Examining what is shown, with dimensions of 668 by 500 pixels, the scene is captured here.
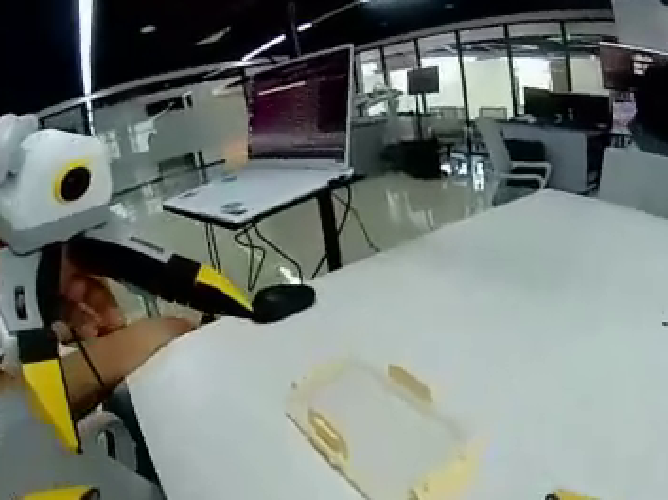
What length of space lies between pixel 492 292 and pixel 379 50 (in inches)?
234.06

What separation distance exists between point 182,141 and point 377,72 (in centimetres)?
301.8

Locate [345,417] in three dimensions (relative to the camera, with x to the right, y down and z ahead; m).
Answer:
(0.012, 0.160, 0.357)

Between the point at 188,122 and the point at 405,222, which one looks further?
the point at 188,122

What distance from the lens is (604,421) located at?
0.29 meters

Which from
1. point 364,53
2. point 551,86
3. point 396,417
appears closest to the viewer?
point 396,417

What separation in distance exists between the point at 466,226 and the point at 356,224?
101.71 inches

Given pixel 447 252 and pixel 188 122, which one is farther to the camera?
pixel 188 122

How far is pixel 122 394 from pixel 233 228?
11.60 inches

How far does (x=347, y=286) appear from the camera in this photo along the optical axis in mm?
625

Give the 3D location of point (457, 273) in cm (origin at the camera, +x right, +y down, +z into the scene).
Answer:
(19.8, 3.5, 62.1)

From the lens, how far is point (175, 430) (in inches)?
14.20

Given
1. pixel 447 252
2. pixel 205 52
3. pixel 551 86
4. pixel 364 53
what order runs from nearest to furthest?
pixel 447 252 < pixel 551 86 < pixel 205 52 < pixel 364 53

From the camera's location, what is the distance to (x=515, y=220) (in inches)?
32.91

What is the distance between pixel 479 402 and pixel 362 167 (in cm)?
483.2

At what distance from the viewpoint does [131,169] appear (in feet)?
15.61

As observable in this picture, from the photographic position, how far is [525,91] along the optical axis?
414.6 cm

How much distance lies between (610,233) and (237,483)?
829mm

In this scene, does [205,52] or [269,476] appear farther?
[205,52]

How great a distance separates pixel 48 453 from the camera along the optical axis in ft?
0.67

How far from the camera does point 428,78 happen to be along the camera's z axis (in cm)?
473.8

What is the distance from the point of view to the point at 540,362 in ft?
1.27

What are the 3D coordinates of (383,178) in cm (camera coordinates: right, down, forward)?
(62.7, -91.1, 501.5)
